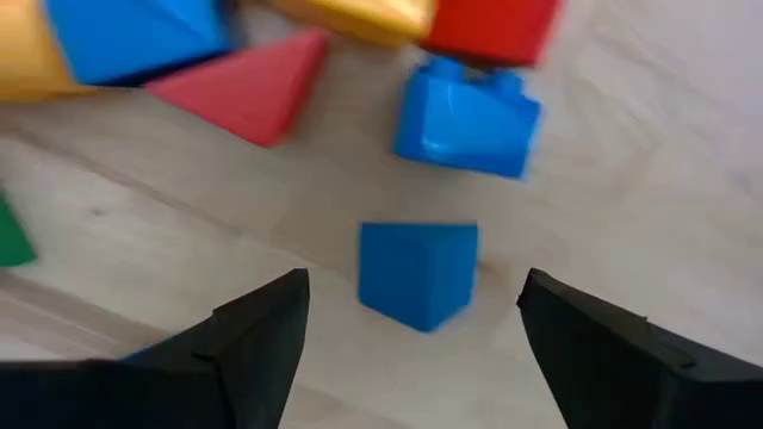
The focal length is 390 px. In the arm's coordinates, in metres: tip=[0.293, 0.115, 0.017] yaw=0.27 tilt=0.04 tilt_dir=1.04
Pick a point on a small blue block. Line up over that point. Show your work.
Small blue block: pixel (416, 273)
Spot straight below the gripper: (413, 256)
Error right in the picture ≈ 0.002 m
Error up in the picture ≈ -0.006 m
Picture right, in the arm's axes = (cos(yaw), sin(yaw)) = (cos(0.27), sin(0.27)) = (0.964, 0.267)
Picture up, in the arm's axes = (-sin(yaw), cos(yaw)) = (-0.267, 0.964)
Move = error right × picture right + error up × picture up = 0.002 × (0.964, 0.267) + (-0.006) × (-0.267, 0.964) = (0.004, -0.005) m
Target = tip + move = (0.293, 0.115) + (0.004, -0.005) = (0.297, 0.110) m
Distance to move = √(0.004² + (-0.005)²) = 0.006 m
Lined up before the move (within 0.02 m)? 0.006 < 0.02, so yes
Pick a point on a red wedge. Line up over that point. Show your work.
Red wedge: pixel (244, 87)
Spot straight below the gripper: (413, 256)
Error right in the picture ≈ -0.044 m
Error up in the picture ≈ 0.053 m
Picture right, in the arm's axes = (cos(yaw), sin(yaw)) = (cos(0.27), sin(0.27)) = (0.964, 0.267)
Picture up, in the arm's axes = (-sin(yaw), cos(yaw)) = (-0.267, 0.964)
Move = error right × picture right + error up × picture up = -0.044 × (0.964, 0.267) + 0.053 × (-0.267, 0.964) = (-0.057, 0.039) m
Target = tip + move = (0.293, 0.115) + (-0.057, 0.039) = (0.236, 0.154) m
Distance to move = √((-0.057)² + 0.039²) = 0.069 m
Lined up before the move (within 0.02 m)? 0.069 ≥ 0.02, so no
